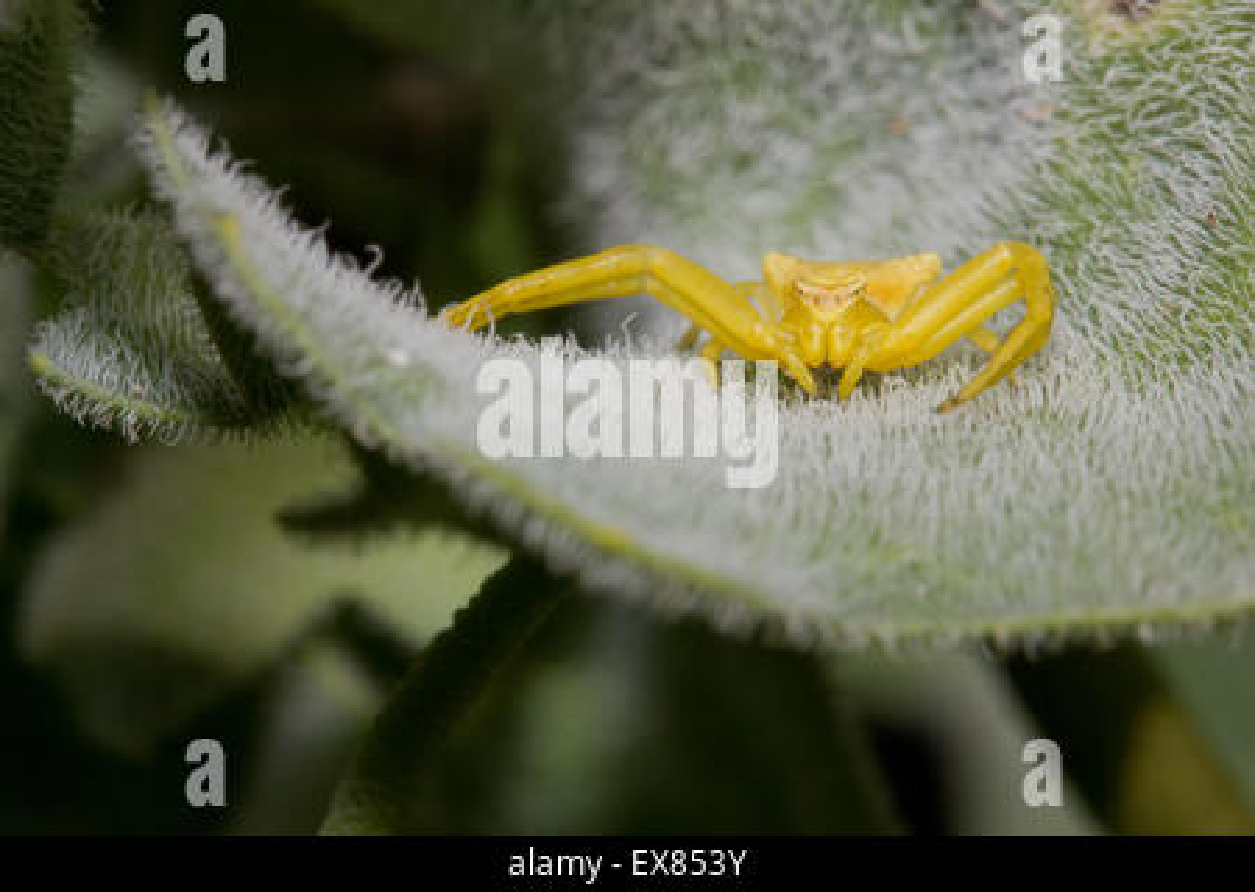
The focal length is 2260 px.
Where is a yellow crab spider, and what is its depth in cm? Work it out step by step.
Position in the image: (810, 305)
Edge pixels: (447, 310), (1050, 316)
Apparent span = √((1050 − 447)² + (316 − 310)²) = 603 px
Real span ≈ 1.9 cm
Depth = focal length × real span ÷ apparent span = 2260 × 1.9 ÷ 603 = 7.1 cm
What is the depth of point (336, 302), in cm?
6.0
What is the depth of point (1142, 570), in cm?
6.0
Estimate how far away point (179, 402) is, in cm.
6.6
